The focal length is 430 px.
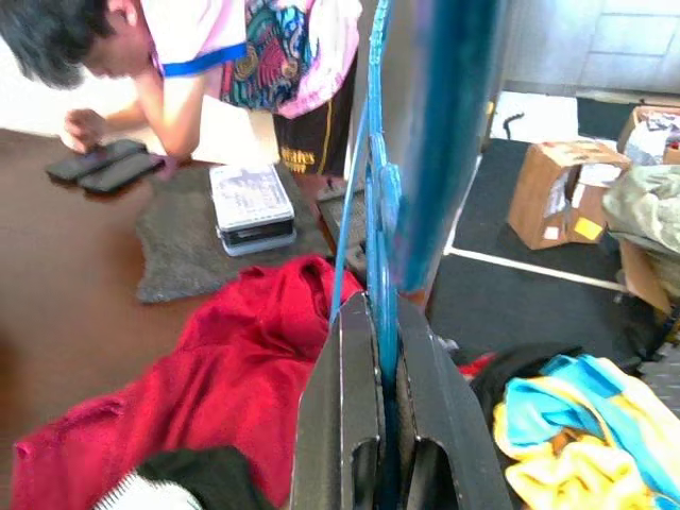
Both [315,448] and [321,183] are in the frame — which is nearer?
[315,448]

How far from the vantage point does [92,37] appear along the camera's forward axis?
0.651m

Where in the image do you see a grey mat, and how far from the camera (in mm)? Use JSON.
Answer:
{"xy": [196, 239], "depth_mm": 536}

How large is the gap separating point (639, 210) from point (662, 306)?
0.285 metres

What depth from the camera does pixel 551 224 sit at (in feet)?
5.240

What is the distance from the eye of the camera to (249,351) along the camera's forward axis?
0.369 meters

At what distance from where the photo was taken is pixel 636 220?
129.0 cm

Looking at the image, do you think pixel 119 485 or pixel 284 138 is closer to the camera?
pixel 119 485

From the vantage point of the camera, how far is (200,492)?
0.912ft

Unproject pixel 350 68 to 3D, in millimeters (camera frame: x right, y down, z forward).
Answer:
(26, -423, 1012)

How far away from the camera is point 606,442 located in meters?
0.371

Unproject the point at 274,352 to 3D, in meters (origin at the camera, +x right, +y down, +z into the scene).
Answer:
(-0.055, 0.088, 0.372)

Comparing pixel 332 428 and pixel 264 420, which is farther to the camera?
pixel 264 420

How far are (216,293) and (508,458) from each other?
1.072ft

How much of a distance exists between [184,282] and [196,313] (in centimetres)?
8.4

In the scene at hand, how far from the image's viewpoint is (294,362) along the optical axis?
0.352 meters

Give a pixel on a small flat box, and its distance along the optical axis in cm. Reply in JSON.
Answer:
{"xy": [252, 207], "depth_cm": 51.2}

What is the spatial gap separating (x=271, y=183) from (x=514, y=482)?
16.27 inches

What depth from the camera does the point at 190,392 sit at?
337 mm
